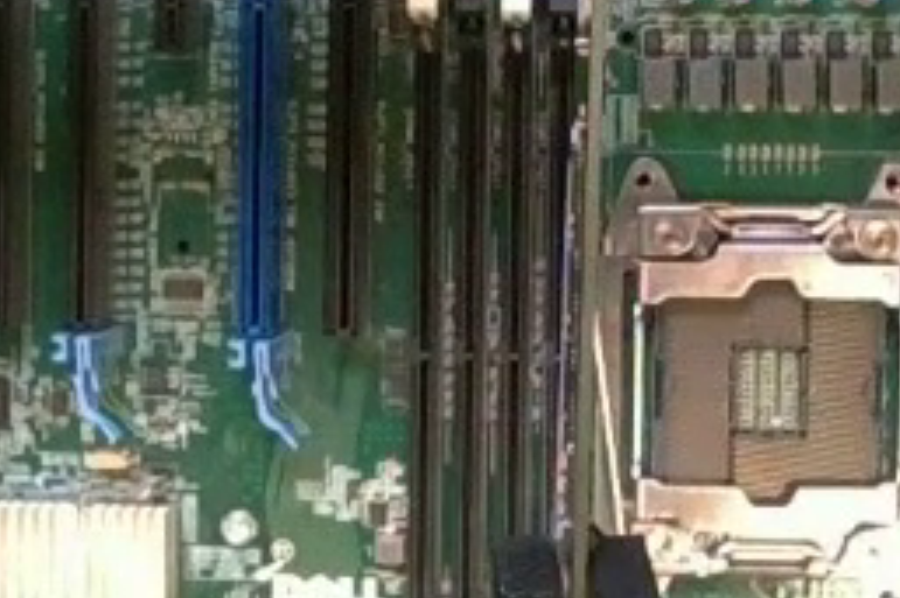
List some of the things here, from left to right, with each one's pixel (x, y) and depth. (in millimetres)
1. black memory slot: [523, 50], 311 mm
2. black memory slot: [548, 372], 312 mm

